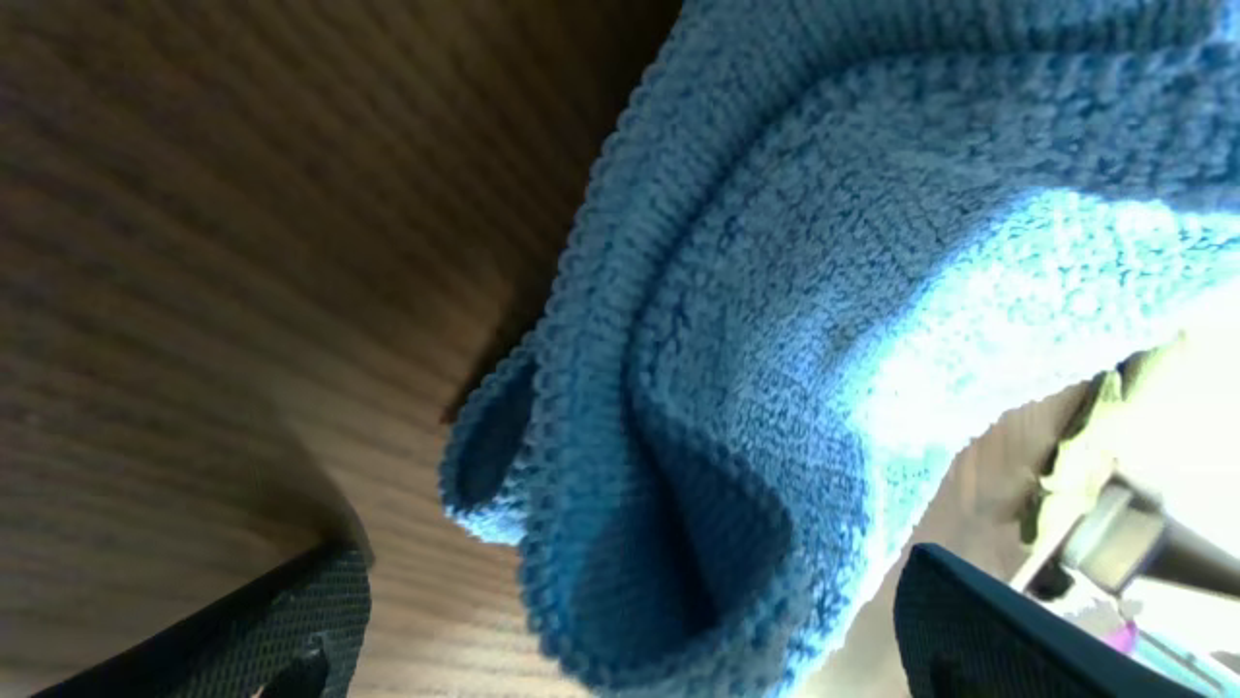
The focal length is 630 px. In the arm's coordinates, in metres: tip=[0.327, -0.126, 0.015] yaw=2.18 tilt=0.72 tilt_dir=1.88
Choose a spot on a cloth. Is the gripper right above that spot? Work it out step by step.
Cloth: pixel (911, 214)
Spot straight below the gripper: (520, 465)
Gap right in the image ≈ 0.048 m
Gap up in the image ≈ 0.047 m
Image right, in the arm's axes = (cos(yaw), sin(yaw)) = (cos(2.18), sin(2.18)) = (-0.572, 0.820)
Image up, in the arm's axes = (-sin(yaw), cos(yaw)) = (-0.820, -0.572)
Move = gap right * image right + gap up * image up = 0.048 * (-0.572, 0.820) + 0.047 * (-0.820, -0.572) = (-0.066, 0.012) m
New position = tip + move = (0.327, -0.126) + (-0.066, 0.012) = (0.261, -0.114) m
Distance to move = sqrt((-0.066)^2 + 0.012^2) = 0.067 m
Lined up (within 0.02 m)? 0.067 >= 0.02, so no
